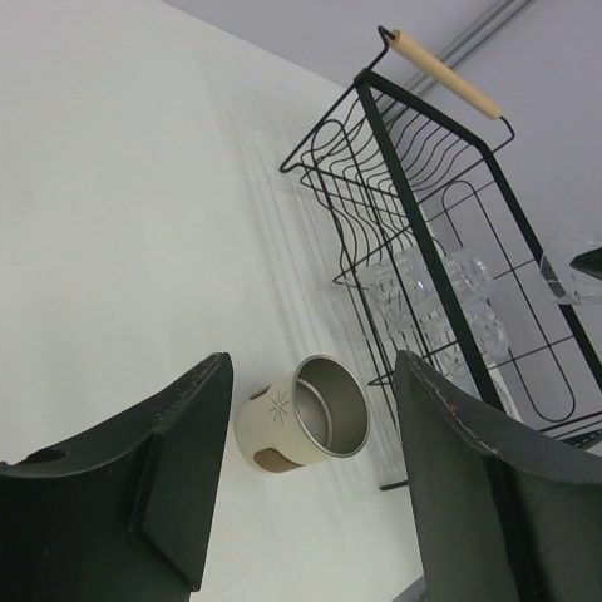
1. If the rack seen at (404, 178) were shoved to the right across the picture, would it head toward the edge or the middle?
the edge
2. Cropping away the half of the image with the part of the rack seen at (404, 178), which half would be kept, left or right?
left
